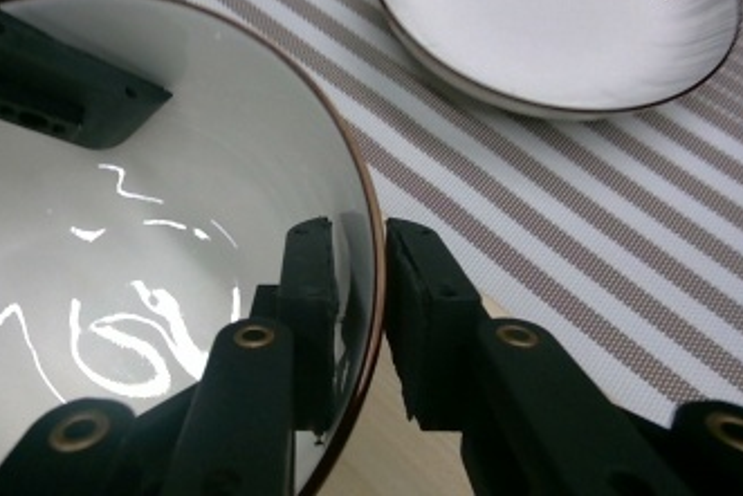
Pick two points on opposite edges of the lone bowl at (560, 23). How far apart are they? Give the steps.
True size ≈ 15.6 cm
Opposite edges: (398, 39), (737, 39)
Size in pixels = 737 - 398 = 339 px
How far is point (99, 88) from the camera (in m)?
0.11
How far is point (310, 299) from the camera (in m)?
0.07
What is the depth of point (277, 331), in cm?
6.6
